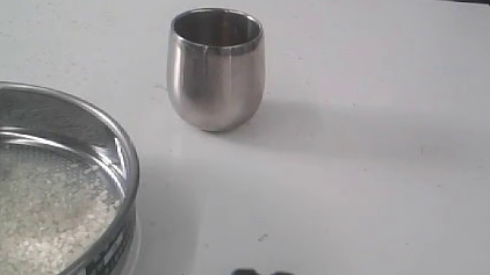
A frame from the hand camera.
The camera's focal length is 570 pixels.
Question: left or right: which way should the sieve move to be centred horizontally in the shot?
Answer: right

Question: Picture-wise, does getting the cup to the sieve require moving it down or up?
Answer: down

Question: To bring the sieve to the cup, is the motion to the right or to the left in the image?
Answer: right

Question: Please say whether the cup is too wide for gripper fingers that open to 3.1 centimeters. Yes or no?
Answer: Yes.

